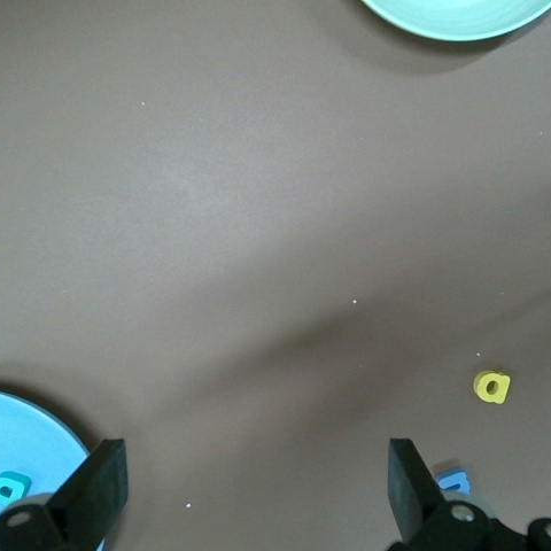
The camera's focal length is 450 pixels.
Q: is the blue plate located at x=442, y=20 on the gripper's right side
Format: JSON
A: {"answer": true}
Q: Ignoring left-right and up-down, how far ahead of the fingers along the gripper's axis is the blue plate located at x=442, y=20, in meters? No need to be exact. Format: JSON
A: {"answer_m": 0.17}
